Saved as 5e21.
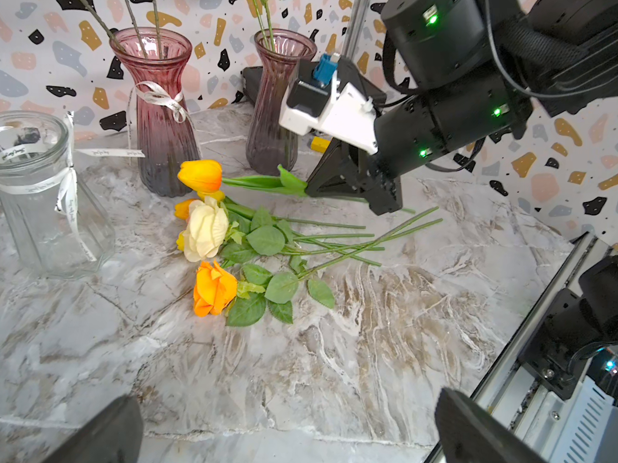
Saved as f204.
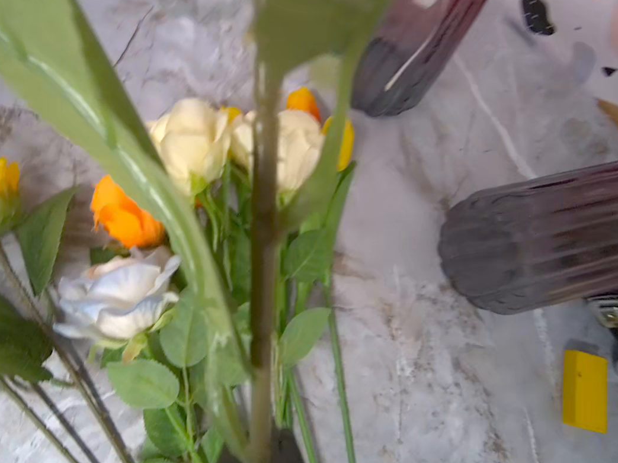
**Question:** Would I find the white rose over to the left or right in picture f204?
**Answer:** left

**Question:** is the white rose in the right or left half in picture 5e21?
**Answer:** left

